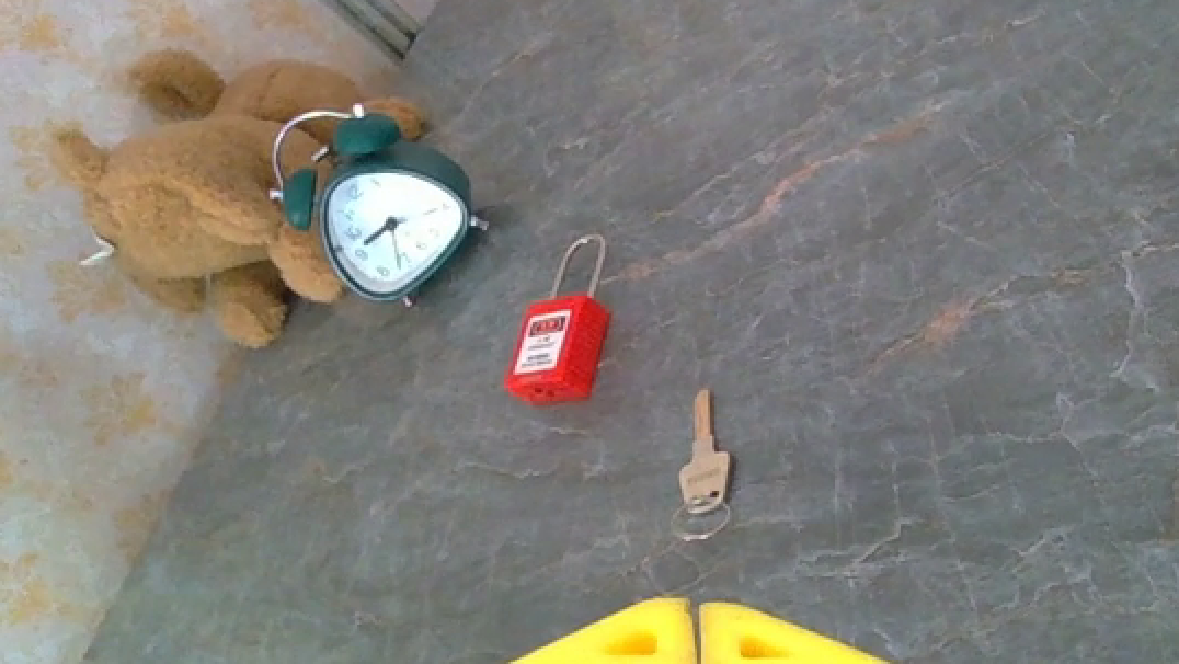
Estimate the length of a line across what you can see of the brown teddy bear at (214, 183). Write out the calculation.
Actual size ~ 19.8 cm
Edges: (157, 299), (275, 61)
Size in the image = sqrt((275 - 157)**2 + (299 - 61)**2) = 266 px
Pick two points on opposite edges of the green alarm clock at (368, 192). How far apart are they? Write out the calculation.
Actual size ~ 7.7 cm
Edges: (322, 239), (418, 143)
Size in the image = sqrt((418 - 322)**2 + (239 - 143)**2) = 136 px
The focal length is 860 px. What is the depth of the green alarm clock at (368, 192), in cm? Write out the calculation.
Distance = focal length * actual size / size in the image = 860 * 7.7 / 136 = 48.7 cm
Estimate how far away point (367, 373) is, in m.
0.515
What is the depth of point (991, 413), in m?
0.276
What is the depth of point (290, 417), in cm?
54.6
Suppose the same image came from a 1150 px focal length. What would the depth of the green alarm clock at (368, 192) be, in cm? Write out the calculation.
Distance = focal length * actual size / size in the image = 1150 * 7.7 / 136 = 65.1 cm
